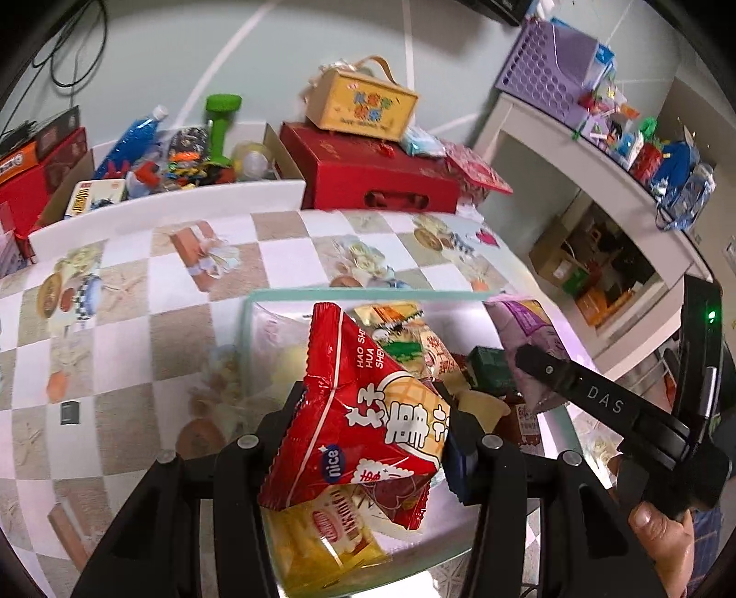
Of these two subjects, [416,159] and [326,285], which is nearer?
[326,285]

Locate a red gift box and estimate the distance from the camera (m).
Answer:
(369, 175), 0.431 m

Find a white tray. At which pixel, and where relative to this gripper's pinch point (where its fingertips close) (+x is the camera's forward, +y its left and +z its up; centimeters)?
(251, 322), offset (7.5, 8.9, 3.0)

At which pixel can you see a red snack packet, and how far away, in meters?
(364, 413), 0.082 meters

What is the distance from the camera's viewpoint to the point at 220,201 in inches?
11.39

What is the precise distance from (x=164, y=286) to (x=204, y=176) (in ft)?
0.912

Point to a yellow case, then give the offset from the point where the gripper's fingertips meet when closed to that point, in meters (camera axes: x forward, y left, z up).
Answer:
[364, 98], offset (0.306, 0.005, 0.464)

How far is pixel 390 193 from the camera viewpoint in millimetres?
473

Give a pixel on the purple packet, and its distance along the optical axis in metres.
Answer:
[528,332], 0.176 metres

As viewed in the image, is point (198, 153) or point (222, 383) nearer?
point (222, 383)

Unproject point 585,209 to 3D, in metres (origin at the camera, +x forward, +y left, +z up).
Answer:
(1.297, -1.381, 0.678)

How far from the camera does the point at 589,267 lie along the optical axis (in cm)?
138.2

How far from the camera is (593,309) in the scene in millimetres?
1350

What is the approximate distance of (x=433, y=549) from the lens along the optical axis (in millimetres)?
153

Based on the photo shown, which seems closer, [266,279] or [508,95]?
[266,279]

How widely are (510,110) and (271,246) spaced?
0.750m

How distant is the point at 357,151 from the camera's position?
457 mm

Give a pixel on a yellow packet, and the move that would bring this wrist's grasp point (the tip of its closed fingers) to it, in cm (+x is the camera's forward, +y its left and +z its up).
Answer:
(322,542), offset (-2.4, 2.2, -7.7)

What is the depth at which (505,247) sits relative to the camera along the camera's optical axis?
482mm

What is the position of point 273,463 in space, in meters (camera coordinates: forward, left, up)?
(0.071, 0.027, -0.043)

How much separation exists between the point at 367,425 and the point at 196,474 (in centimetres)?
5.6

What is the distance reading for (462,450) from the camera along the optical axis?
0.245ft

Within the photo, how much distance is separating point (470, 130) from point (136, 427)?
3.259 ft
